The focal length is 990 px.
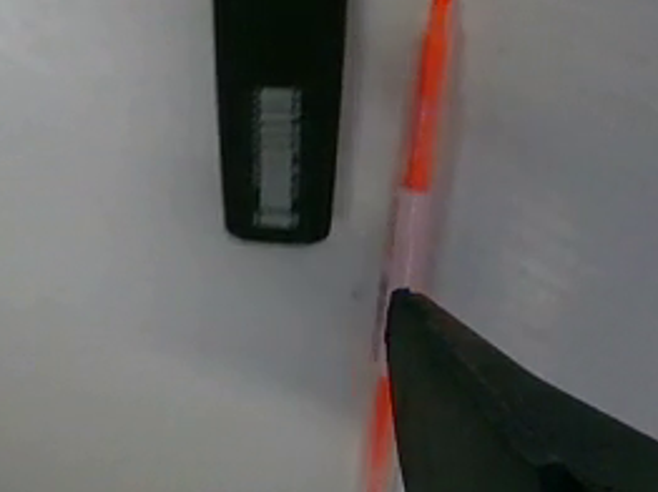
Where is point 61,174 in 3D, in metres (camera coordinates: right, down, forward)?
(-0.062, -0.017, 0.222)

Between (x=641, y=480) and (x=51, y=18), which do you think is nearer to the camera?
(x=641, y=480)

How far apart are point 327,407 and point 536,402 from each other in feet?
0.498

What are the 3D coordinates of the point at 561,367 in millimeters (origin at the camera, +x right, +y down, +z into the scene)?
(54, 28, 240)

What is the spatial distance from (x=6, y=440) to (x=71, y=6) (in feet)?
0.407

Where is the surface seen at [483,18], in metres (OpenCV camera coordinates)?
(0.031, -0.046, 0.200)

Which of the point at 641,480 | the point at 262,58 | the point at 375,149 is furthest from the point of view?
the point at 375,149

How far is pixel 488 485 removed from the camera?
0.302 ft

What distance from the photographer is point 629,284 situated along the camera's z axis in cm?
22.8

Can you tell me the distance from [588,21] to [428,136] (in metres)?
0.039

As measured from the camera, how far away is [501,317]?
0.769 ft

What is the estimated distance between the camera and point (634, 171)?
21.5 cm

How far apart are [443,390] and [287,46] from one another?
10.1 cm

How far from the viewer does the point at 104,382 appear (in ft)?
0.822

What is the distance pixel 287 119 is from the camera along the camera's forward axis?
20.0 cm

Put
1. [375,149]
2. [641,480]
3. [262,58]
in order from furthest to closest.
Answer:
[375,149]
[262,58]
[641,480]

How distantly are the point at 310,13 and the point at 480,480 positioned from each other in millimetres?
117

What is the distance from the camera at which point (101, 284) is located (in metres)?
0.236

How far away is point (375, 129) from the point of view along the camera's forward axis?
213 mm

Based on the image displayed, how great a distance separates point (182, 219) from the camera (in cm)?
22.6

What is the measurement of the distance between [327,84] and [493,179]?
0.044 metres

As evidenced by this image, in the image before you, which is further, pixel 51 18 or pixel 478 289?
pixel 478 289
